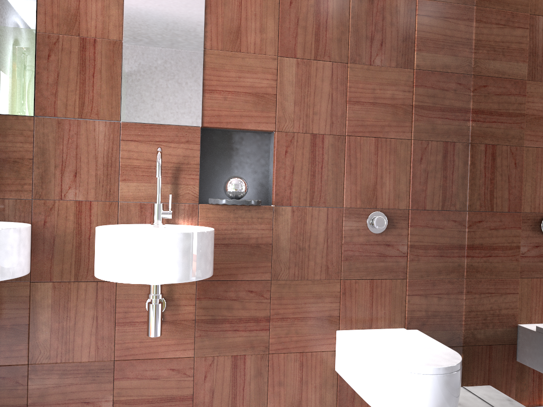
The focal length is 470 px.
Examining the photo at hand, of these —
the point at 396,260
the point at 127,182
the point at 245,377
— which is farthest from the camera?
the point at 396,260

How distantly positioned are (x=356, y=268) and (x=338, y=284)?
0.11 m

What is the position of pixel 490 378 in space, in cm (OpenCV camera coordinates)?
(94, 75, 202)

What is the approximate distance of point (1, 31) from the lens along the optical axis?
69.4 inches

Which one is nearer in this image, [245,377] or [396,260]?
[245,377]

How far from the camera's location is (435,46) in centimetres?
214

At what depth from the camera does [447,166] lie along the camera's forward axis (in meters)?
2.17

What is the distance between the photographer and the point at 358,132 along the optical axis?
81.8 inches

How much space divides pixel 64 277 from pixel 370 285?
1.28 meters

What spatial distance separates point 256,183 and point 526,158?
1.10 m

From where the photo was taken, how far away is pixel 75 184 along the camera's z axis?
183cm

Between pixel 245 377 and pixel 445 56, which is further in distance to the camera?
pixel 445 56

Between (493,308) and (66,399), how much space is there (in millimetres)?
1787

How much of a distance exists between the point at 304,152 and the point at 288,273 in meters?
0.53

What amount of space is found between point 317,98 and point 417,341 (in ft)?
3.56

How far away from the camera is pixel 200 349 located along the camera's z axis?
6.40ft

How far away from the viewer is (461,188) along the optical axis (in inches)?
86.1

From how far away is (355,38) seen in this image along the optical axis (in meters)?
2.07

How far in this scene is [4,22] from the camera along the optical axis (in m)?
1.76

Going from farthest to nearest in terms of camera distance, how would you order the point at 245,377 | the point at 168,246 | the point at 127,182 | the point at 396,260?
the point at 396,260 → the point at 245,377 → the point at 127,182 → the point at 168,246

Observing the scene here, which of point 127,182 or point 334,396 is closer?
point 127,182

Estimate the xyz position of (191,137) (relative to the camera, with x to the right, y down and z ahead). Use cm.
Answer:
(-33, -27, 193)

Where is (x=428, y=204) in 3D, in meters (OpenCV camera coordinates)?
(0.72, 0.00, 2.15)
